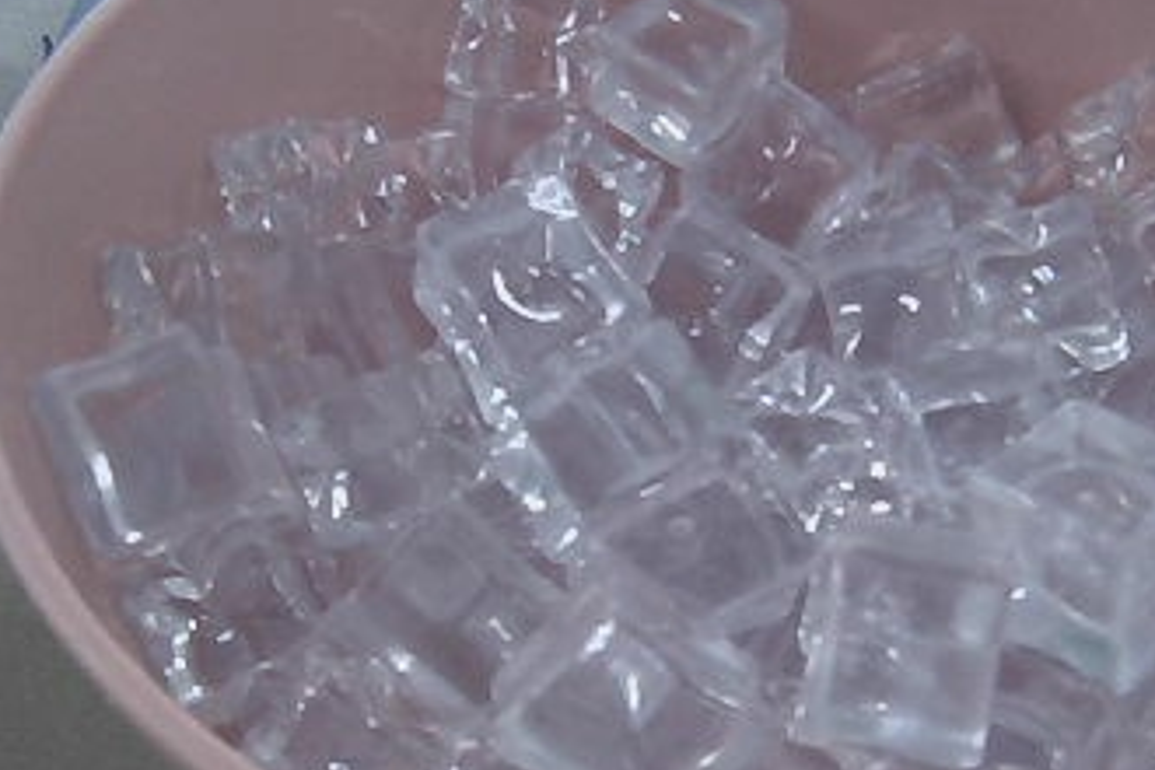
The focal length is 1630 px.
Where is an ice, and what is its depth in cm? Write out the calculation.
Pixel: (670, 68)
Edges: (631, 4), (739, 103)
Apparent size = sqrt((739 - 631)^2 + (103 - 4)^2) = 147 px
Actual size ≈ 2.3 cm
Depth = focal length * actual size / apparent size = 1630 * 2.3 / 147 = 25.5 cm
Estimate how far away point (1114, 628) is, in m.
0.188
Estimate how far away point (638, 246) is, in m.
0.233
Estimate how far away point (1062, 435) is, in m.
0.196
